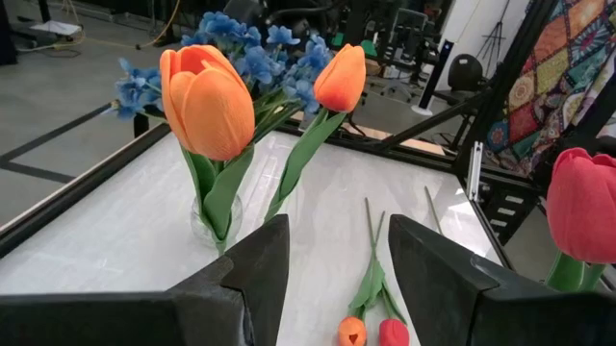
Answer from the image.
Suppose someone pokes the red tulip at <582, 186> so it slides left in the picture; does it go away from the centre or toward the centre of the frame? toward the centre
Turning the picture a quarter turn clockwise, is the leaf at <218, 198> then above or below the red tulip at <582, 186>? above
Dragging both straight at the camera, does the orange tulip at <206, 95> reach it after the leaf? no
